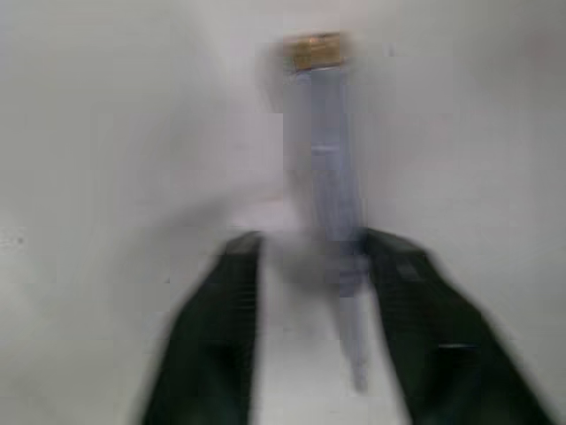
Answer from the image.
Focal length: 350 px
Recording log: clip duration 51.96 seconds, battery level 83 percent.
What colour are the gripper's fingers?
Black or very dark.
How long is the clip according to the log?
The clip lasts 51.96 seconds.
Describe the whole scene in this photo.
A blurry close-up shows a slim, bluish-grey tool with a gold-brown cap at one end and a narrow tip at the other. It is over a pale, mostly plain surface. Two dark gripper fingers reach in from the bottom of the view, on either side of the tool's lower part.
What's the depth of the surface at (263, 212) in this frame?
9.8 cm.
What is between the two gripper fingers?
The lower part of a slim, bluish-grey tool that looks like a tester screwdriver is between them.
